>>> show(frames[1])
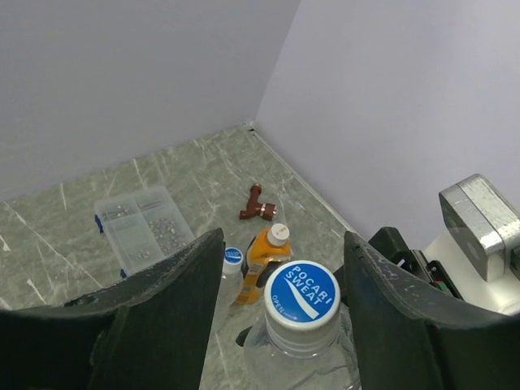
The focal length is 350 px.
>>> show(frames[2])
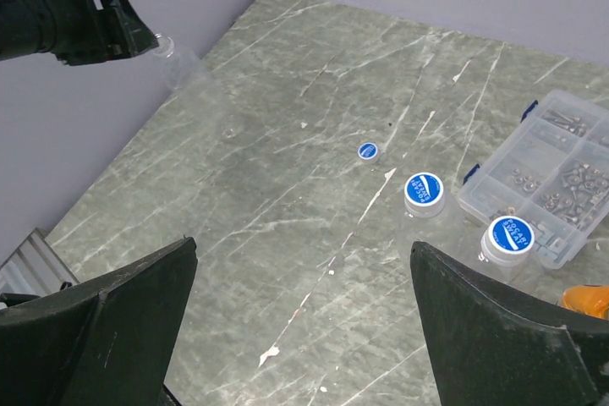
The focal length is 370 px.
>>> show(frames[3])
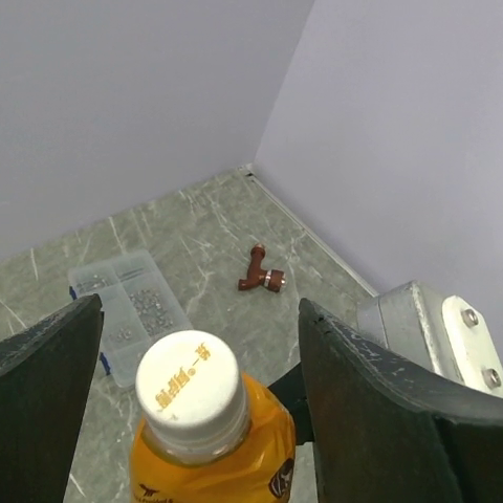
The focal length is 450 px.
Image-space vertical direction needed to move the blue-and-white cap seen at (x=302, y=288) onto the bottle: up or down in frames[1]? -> down
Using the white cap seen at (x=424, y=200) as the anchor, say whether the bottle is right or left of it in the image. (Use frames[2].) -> right
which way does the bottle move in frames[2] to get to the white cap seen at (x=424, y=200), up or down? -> up
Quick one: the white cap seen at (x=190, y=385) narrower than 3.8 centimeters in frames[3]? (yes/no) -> yes
